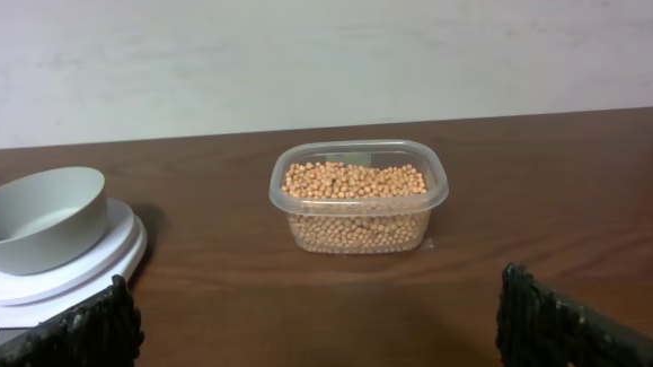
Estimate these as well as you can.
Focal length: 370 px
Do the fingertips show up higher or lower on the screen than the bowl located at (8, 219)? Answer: The fingertips are lower in the photo.
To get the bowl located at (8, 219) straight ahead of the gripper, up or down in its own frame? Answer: In the gripper frame, the vertical direction toward the bowl located at (8, 219) is down.
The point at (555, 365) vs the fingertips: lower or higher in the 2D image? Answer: In the 2D image, the point at (555, 365) appears lower than the fingertips.
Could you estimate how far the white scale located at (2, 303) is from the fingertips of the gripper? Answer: It measures 0.326 meters.
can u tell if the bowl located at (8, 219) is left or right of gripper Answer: Left, no doubt.
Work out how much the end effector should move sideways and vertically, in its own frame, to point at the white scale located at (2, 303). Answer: Move 0.251 meters to the left and 0.141 meters down.
